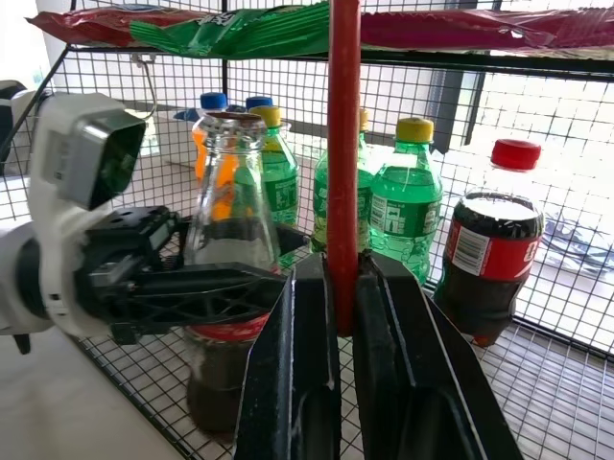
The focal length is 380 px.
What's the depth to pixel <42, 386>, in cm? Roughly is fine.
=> Roughly 25 centimetres
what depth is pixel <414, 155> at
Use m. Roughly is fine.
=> Roughly 0.30 metres
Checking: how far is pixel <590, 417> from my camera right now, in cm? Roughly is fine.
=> Roughly 25 centimetres
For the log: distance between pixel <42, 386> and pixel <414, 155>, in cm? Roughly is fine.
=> Roughly 31 centimetres
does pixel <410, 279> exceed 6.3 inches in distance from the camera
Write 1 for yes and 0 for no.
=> 0
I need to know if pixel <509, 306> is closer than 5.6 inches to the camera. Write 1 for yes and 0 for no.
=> 0
